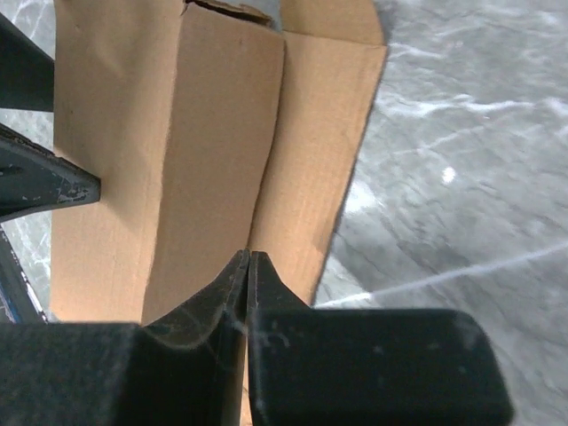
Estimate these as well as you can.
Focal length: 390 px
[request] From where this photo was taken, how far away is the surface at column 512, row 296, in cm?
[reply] 13.1 cm.
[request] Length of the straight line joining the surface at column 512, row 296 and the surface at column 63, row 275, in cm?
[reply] 21.6 cm.
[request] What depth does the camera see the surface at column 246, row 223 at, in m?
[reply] 0.182 m.
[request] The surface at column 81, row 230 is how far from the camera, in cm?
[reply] 19.3 cm.
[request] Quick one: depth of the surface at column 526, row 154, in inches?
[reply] 4.8 in.
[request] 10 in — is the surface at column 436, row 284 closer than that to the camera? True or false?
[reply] True.
